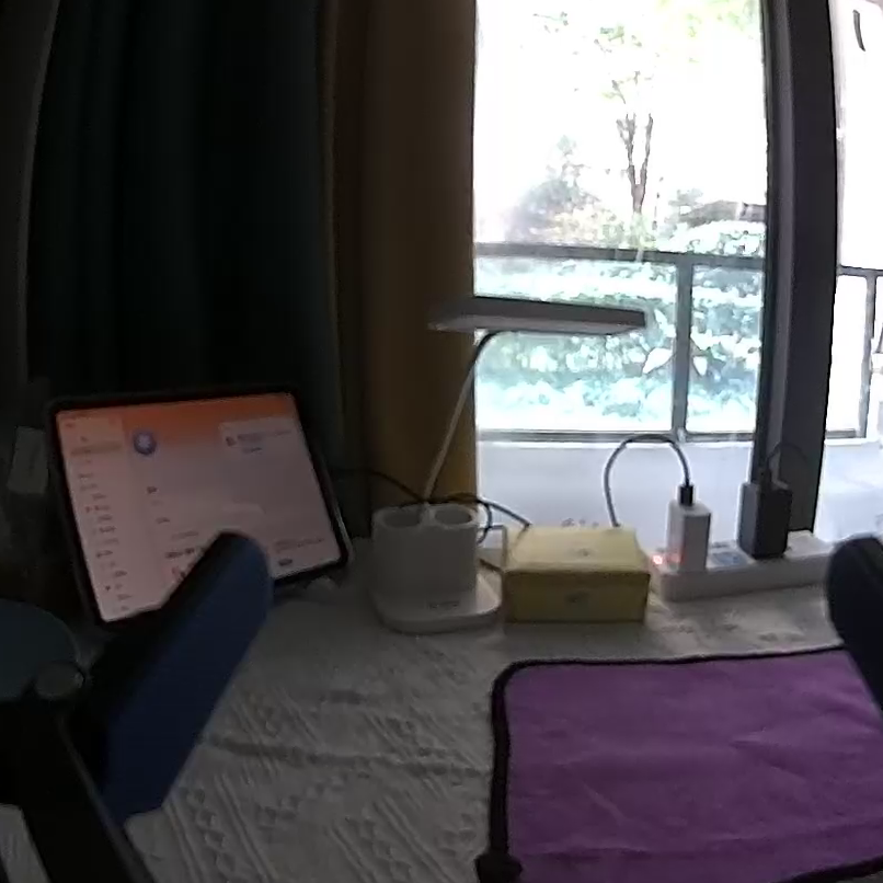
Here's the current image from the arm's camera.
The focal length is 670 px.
With the tablet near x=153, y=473 as the reference, the yellow tissue box near x=561, y=572 lies to the right in the picture.
To get the purple towel near x=696, y=779 to the position of the yellow tissue box near x=561, y=572, move it in camera terms 72 mm to the left, 66 mm up and 201 mm forward.
In image terms, the vertical direction the purple towel near x=696, y=779 must move to reach the tablet is up.
the depth move for the purple towel near x=696, y=779 to reach the white desk lamp, relative to the camera, is farther
The side of the image the white desk lamp must move toward to reach the purple towel near x=696, y=779 is the right.
For the white desk lamp versus the purple towel near x=696, y=779 in the camera frame, the vertical direction is up.
